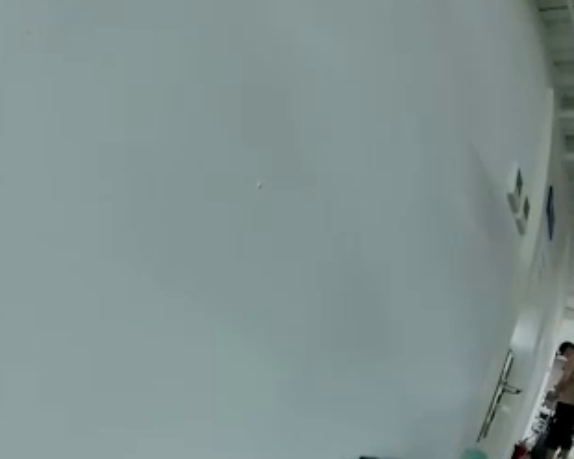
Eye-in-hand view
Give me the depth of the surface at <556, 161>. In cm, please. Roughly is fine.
94 centimetres
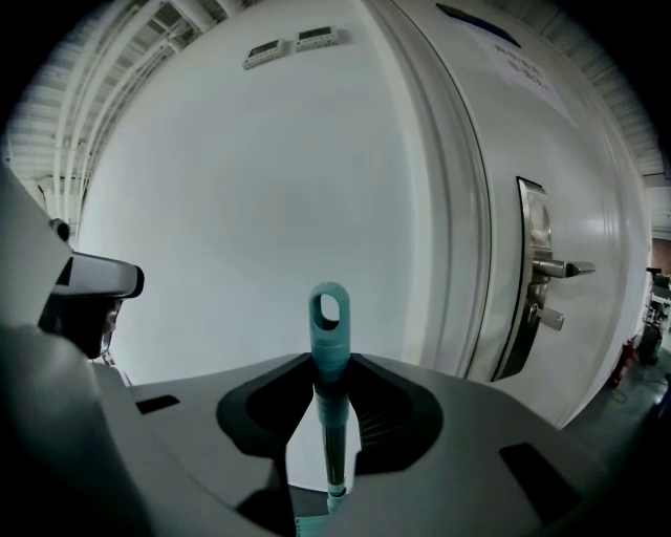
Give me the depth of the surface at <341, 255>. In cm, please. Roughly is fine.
19 centimetres
